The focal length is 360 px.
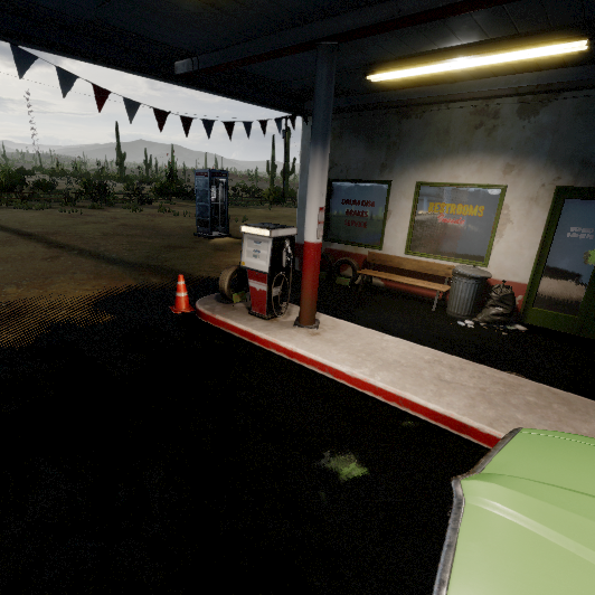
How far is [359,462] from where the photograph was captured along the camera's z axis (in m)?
3.38

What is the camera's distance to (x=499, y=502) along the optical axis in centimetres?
188

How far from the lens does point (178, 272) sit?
9.45 metres

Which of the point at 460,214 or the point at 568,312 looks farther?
the point at 460,214

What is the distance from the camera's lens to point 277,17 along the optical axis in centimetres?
451

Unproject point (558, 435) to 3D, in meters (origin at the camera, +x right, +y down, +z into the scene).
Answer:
(1.76, 0.94, 2.49)

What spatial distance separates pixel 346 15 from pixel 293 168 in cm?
4690

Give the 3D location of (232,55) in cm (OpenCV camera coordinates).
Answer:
(-100, -364, 550)

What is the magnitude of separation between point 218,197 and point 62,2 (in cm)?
1133

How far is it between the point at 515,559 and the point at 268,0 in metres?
5.27

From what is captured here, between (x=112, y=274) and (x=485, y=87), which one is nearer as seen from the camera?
(x=485, y=87)

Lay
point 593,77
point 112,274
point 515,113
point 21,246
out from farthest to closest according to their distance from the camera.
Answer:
point 21,246 > point 112,274 > point 515,113 > point 593,77

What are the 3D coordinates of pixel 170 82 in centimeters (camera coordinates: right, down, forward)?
(-229, -384, 645)

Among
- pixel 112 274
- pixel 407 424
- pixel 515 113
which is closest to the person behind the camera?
pixel 407 424

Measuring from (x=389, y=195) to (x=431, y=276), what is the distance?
82.2 inches

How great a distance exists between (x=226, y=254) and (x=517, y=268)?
835 centimetres

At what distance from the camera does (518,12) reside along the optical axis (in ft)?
14.0

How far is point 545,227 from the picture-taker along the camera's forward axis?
22.2 feet

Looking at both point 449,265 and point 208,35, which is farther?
point 449,265

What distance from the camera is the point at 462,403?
4028mm

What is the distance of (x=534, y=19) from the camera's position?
4.43 meters

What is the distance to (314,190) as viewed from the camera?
5231mm

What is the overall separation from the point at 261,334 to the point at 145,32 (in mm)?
4602
